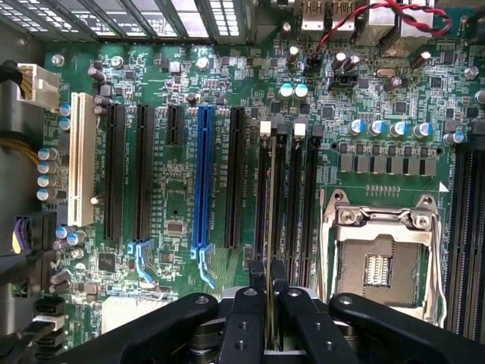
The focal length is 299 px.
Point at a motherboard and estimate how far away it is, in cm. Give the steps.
Pixel: (175, 190)
Edge pixels: (39, 191), (454, 167)
Apparent size = sqrt((454 - 39)^2 + (191 - 167)^2) = 416 px
Physical size ≈ 27.2 cm
Distance = focal length * physical size / apparent size = 299 * 27.2 / 416 = 19.6 cm
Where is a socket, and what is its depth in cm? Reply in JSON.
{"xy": [379, 262], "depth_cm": 19.2}
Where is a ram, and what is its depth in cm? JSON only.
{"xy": [267, 220], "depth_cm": 19.4}
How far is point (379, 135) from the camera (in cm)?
19.1
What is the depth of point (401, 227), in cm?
18.4
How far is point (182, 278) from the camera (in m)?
0.203
